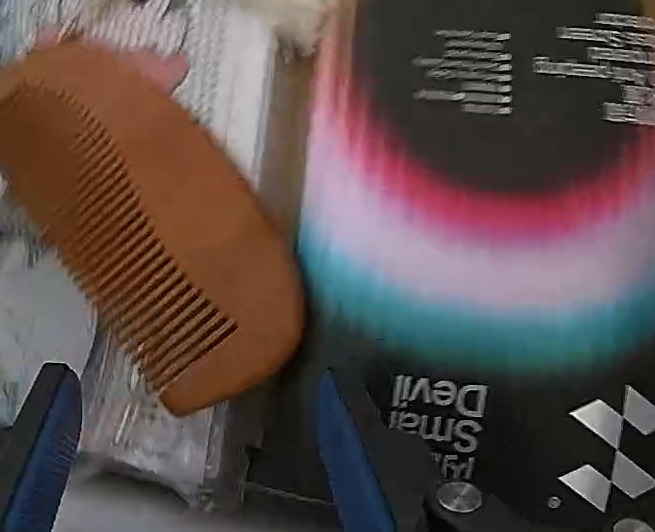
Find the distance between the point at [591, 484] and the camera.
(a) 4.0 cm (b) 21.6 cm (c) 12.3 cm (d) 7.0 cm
(c) 12.3 cm
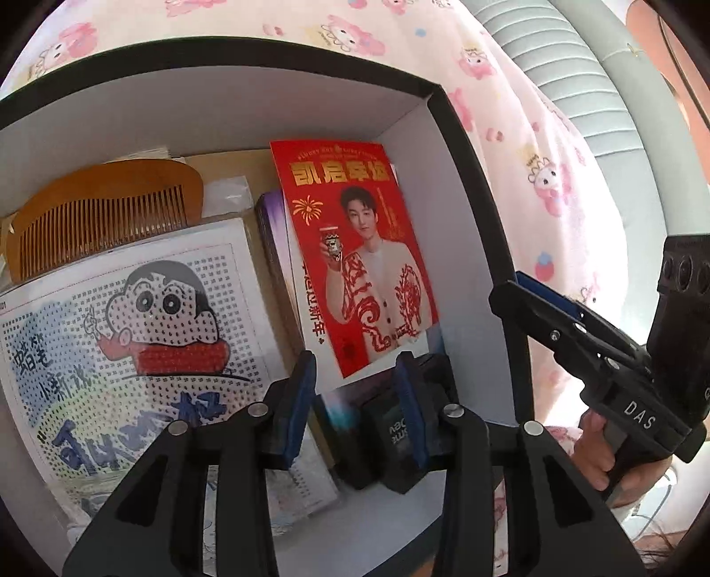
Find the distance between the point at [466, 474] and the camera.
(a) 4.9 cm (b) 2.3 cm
(a) 4.9 cm
